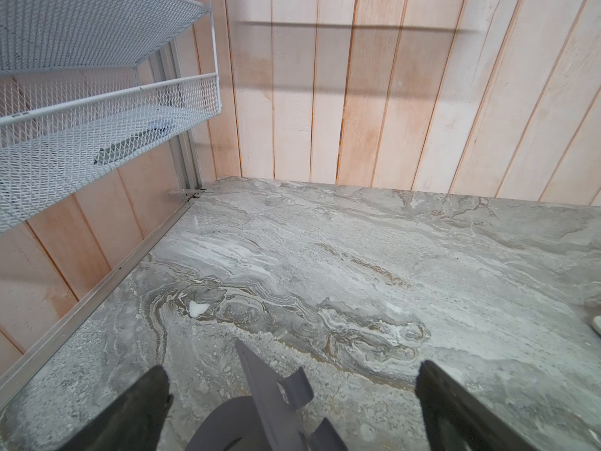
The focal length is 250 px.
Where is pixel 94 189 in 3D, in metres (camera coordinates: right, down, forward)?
(-0.272, -0.044, 0.324)

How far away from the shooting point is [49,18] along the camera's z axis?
0.179 meters

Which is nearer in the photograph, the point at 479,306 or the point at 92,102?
the point at 92,102

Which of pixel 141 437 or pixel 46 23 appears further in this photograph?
pixel 46 23

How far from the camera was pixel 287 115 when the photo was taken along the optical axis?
444mm

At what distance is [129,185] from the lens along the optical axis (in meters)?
0.380

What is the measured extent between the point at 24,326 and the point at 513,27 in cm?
68.2

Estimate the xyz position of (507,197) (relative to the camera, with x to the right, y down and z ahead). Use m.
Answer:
(0.365, -0.046, 0.462)

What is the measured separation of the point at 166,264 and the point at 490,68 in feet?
1.683

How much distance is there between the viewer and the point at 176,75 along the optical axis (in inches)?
16.44

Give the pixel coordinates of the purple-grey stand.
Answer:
(270, 402)

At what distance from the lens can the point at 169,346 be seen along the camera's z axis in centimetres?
22.1

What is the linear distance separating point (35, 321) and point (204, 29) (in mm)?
433

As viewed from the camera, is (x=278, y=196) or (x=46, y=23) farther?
(x=278, y=196)

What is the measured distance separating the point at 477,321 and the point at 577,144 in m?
0.361

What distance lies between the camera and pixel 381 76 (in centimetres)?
40.1

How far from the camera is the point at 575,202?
17.72 inches

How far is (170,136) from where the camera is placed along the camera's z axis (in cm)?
26.6
